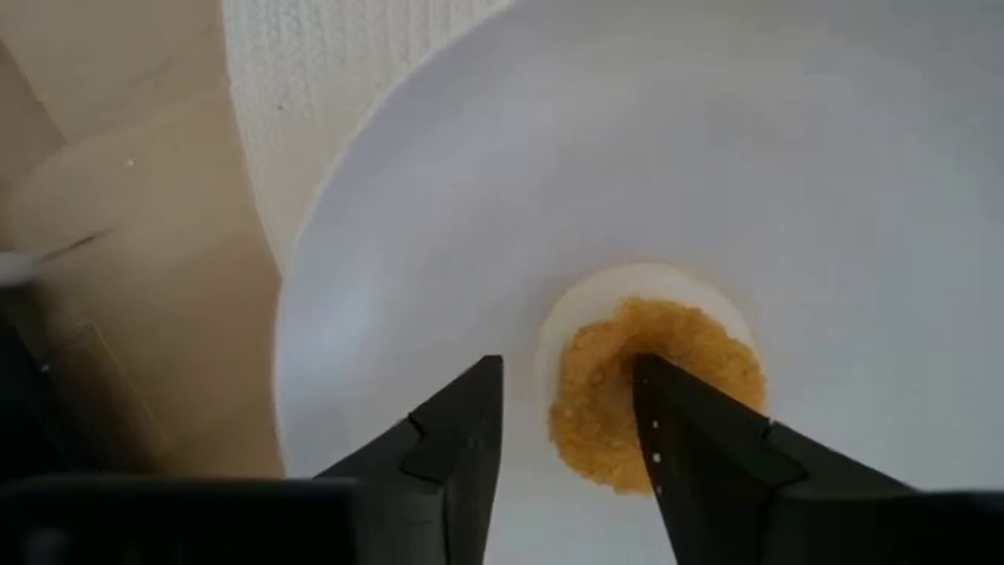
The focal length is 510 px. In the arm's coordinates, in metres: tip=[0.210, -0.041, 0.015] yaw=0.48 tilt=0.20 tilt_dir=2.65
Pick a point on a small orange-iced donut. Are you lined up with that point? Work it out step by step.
Small orange-iced donut: pixel (598, 394)
Spot straight below the gripper: (553, 369)
Error right in the image ≈ 0.010 m
Error up in the image ≈ -0.004 m
Image right, in the arm's axes = (cos(yaw), sin(yaw)) = (cos(0.48), sin(0.48)) = (0.887, 0.462)
Image up, in the arm's axes = (-sin(yaw), cos(yaw)) = (-0.462, 0.887)
Move = error right × image right + error up × image up = 0.010 × (0.887, 0.462) + (-0.004) × (-0.462, 0.887) = (0.011, 0.001) m
New position = tip + move = (0.210, -0.041) + (0.011, 0.001) = (0.221, -0.040) m
Length of the move = √(0.011² + 0.001²) = 0.011 m
Lined up (within 0.02 m)? 0.011 < 0.02, so yes
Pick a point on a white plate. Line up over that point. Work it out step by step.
White plate: pixel (410, 236)
Spot straight below the gripper: (553, 369)
Error right in the image ≈ -0.034 m
Error up in the image ≈ 0.029 m
Image right, in the arm's axes = (cos(yaw), sin(yaw)) = (cos(0.48), sin(0.48)) = (0.887, 0.462)
Image up, in the arm's axes = (-sin(yaw), cos(yaw)) = (-0.462, 0.887)
Move = error right × image right + error up × image up = -0.034 × (0.887, 0.462) + 0.029 × (-0.462, 0.887) = (-0.044, 0.010) m
New position = tip + move = (0.210, -0.041) + (-0.044, 0.010) = (0.166, -0.031) m
Length of the move = √((-0.044)² + 0.010²) = 0.045 m
Already lined up (within 0.02 m)? 0.045 ≥ 0.02, so no
